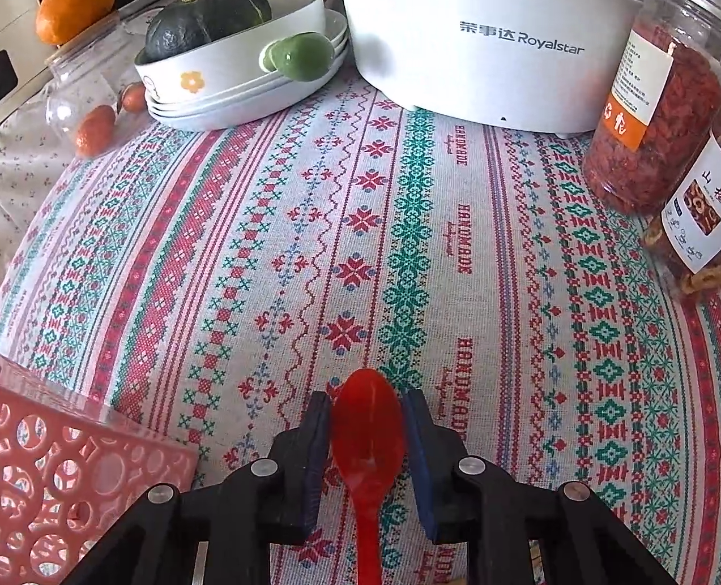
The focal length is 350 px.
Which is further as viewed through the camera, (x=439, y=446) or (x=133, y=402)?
(x=133, y=402)

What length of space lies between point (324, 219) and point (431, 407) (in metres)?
0.10

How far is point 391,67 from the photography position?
182 millimetres

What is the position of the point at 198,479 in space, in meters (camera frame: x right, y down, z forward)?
(-0.066, 0.074, 0.115)

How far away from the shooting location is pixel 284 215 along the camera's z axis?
0.17 meters

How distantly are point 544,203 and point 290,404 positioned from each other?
6.14 inches

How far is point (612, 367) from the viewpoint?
0.12 m

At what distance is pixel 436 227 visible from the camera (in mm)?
160

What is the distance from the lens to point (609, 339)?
0.12 m

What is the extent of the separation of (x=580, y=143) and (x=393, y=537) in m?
0.25

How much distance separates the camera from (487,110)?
171 mm

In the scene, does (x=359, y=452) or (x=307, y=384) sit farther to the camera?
(x=307, y=384)

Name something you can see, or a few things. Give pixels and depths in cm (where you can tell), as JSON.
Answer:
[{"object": "red plastic spoon", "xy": [367, 453], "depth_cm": 10.8}, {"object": "dark squash", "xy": [209, 23]}, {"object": "white Royalstar cooker", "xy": [481, 29], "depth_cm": 12.6}, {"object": "red perforated basket", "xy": [28, 481]}, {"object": "patterned tablecloth", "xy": [424, 255], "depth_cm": 15.3}, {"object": "glass jar", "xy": [84, 85]}]

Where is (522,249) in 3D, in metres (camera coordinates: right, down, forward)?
(0.075, -0.021, 0.149)

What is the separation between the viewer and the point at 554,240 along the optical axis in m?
0.15

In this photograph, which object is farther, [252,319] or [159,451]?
[252,319]

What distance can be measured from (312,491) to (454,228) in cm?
12.9

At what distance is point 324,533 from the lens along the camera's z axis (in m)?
0.10
